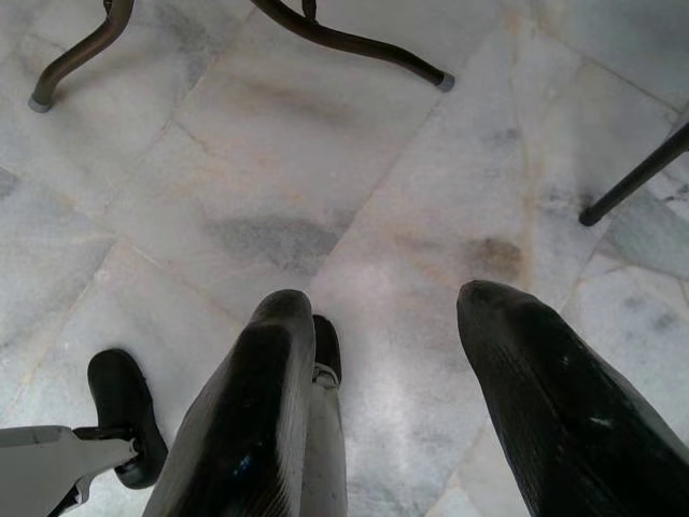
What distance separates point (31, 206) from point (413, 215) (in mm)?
579

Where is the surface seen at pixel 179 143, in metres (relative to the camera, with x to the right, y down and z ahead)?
(-0.257, -0.168, 0.662)

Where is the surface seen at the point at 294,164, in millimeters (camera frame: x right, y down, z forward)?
(-80, -136, 659)

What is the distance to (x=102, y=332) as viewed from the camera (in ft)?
2.072

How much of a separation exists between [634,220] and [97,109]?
84.2 centimetres

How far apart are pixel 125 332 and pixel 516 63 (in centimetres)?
72.2

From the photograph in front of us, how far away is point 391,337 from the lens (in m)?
0.632

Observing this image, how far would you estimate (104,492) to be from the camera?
609mm

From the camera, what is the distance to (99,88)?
26.46 inches

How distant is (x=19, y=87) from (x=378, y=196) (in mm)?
585

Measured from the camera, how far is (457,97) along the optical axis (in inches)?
26.46

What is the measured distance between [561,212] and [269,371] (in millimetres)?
681

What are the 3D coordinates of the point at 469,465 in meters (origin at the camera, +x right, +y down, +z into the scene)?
(0.173, 0.298, 0.610)

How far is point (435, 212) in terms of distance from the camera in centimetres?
65.2

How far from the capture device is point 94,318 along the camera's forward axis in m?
0.634

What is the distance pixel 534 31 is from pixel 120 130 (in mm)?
668

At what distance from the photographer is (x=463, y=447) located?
0.613 meters

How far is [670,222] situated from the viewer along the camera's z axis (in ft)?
2.161
